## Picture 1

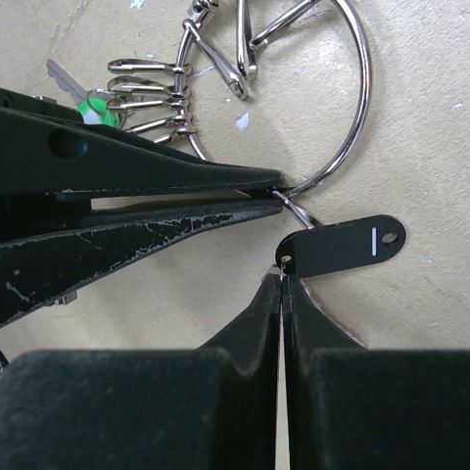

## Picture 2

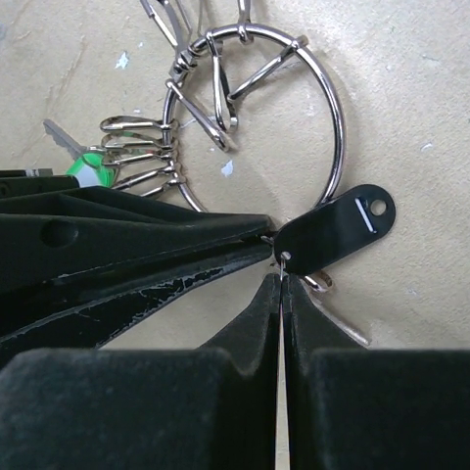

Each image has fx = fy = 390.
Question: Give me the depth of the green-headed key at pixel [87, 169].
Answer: Approximately 7.6 inches.

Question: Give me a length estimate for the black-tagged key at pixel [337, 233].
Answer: Approximately 1.9 inches.

